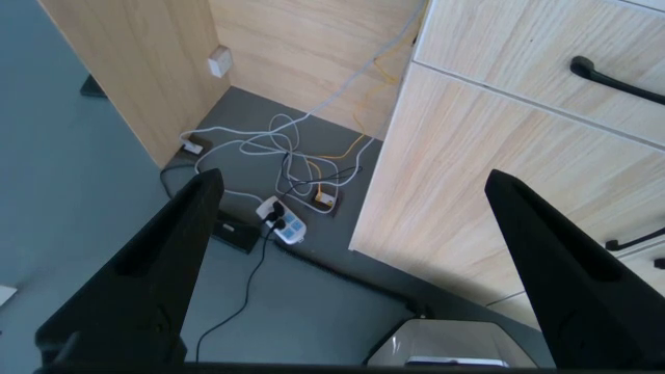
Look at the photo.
Check whether the distance from the camera to point (608,97) is below 10 cm. Answer: No
Along the viewing direction, how far away is the grey floor at (83,155)? (in cm) Number only. Answer: 110.8
From the camera's viewpoint, is point (90,108) closer in than the power strip at (283,221)? Answer: No
I need to know which is nearer the camera, point (420,81) or point (574,72). Answer: point (574,72)
In this picture, how far from the camera is point (64,151)? (in cm) Number only. Answer: 111.0
How far is point (396,168) from me, looking through this camera? (in cm) Number only. Answer: 61.1
